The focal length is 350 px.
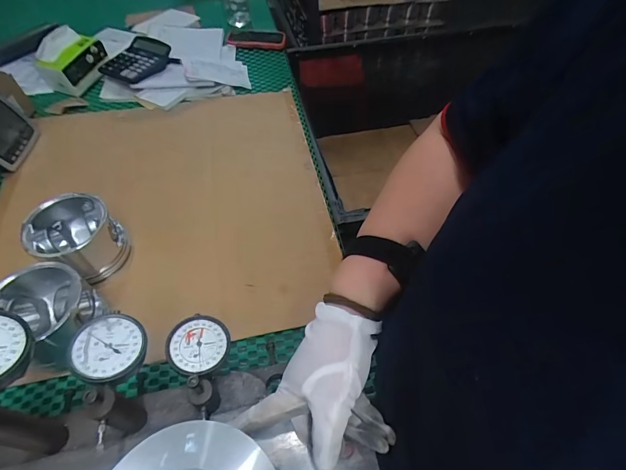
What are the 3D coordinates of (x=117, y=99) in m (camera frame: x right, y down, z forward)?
(-0.472, -0.326, 0.849)

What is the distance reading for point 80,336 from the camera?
0.277 m

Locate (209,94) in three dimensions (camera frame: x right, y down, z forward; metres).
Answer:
(-0.254, -0.343, 0.863)

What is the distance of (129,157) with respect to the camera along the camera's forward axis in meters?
0.754

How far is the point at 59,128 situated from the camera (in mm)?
781

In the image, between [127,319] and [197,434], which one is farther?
[127,319]

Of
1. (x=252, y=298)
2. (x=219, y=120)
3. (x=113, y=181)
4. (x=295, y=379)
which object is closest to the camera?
(x=295, y=379)

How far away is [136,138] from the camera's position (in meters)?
0.768

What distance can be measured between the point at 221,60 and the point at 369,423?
3.100 ft

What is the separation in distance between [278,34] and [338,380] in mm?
1093

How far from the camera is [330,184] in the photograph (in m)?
0.827

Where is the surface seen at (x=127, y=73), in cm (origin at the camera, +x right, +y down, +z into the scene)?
(-44.7, -38.8, 84.8)

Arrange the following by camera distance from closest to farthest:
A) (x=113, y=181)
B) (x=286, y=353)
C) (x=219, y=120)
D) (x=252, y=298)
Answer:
(x=286, y=353), (x=252, y=298), (x=113, y=181), (x=219, y=120)

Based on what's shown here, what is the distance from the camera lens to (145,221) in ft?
2.155

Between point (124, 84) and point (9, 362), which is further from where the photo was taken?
point (124, 84)

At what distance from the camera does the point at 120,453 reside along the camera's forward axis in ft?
0.961

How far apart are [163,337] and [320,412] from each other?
356 mm

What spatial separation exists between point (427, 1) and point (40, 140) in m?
2.451

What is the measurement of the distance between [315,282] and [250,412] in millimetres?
268

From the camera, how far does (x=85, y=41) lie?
0.848 meters

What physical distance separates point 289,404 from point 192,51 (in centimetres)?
91.1

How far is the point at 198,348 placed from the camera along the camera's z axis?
31.6cm

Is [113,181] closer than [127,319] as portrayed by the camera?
No
